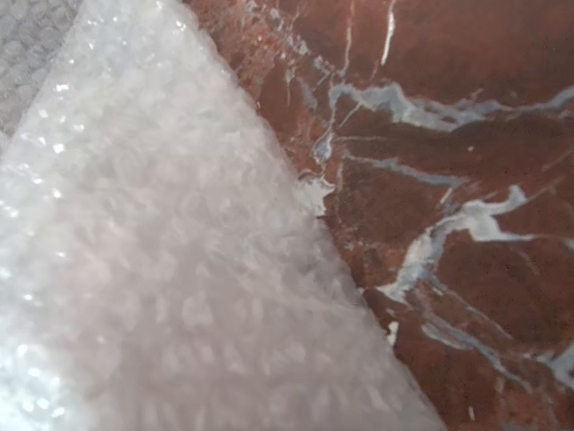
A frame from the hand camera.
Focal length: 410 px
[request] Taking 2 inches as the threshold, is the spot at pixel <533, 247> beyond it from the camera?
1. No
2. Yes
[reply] 2
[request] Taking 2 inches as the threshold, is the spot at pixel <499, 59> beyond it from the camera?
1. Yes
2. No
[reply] 1
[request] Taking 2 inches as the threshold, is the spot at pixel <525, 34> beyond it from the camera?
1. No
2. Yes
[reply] 2
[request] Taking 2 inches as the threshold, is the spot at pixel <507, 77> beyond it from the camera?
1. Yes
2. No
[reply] 1
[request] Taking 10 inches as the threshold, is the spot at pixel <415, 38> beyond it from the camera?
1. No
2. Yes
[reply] 1
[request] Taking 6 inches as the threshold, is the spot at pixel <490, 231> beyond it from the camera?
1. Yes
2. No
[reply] 2
